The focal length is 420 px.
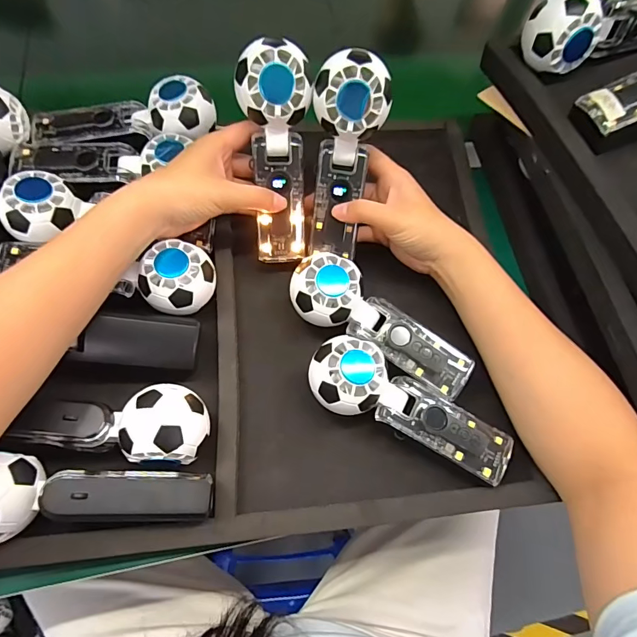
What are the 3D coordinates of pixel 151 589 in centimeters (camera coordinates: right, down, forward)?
(-20.9, 33.9, 49.6)

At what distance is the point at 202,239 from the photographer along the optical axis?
404 millimetres

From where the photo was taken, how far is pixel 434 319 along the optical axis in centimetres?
41.0

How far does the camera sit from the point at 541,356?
324mm

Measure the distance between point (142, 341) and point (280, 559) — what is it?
2.517 ft

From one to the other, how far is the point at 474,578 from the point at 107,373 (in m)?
0.48

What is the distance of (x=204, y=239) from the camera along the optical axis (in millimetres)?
405

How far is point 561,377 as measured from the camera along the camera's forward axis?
315mm

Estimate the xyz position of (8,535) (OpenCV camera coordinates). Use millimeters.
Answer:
(-203, 142, 261)

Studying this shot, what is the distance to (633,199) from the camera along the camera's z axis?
36.9 centimetres

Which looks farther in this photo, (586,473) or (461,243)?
(461,243)

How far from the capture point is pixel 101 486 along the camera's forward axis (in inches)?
10.80

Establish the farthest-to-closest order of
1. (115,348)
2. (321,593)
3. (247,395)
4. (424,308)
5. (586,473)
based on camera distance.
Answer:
(321,593) → (424,308) → (247,395) → (115,348) → (586,473)

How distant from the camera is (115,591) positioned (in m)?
0.48

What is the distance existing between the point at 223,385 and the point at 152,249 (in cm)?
12.9

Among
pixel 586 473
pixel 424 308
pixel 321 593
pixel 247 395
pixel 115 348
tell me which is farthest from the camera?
pixel 321 593

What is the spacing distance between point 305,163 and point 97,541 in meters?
0.35

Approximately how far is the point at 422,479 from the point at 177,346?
0.23 metres

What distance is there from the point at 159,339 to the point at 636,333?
14.79 inches

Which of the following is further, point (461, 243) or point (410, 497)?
point (461, 243)

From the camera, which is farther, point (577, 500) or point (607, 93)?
point (607, 93)

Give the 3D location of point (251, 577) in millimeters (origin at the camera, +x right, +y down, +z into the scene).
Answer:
(-148, 569, 876)

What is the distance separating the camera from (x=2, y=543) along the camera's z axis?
27.0cm
